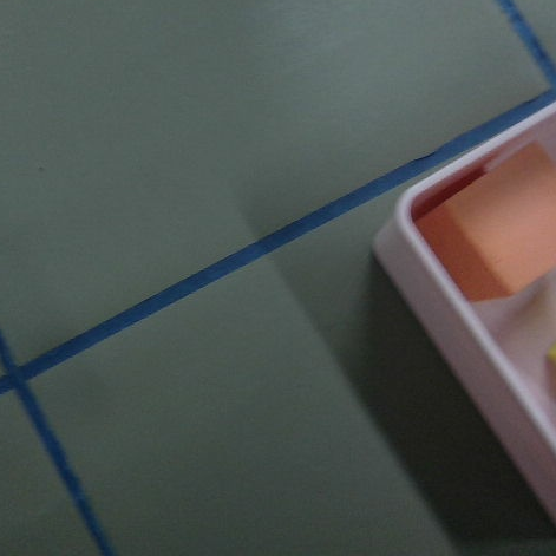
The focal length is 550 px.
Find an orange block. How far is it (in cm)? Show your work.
Position in the image: (508, 220)
Endpoints: (478, 179), (542, 274)
Size in the image = sqrt((542 - 478)^2 + (274 - 179)^2) = 115 px
Real size ≈ 5.9 cm
Distance from the camera = focal length * real size / size in the image = 550 * 5.9 / 115 = 28.2 cm
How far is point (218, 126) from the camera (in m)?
0.35
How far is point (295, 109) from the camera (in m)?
0.36
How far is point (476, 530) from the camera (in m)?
0.33
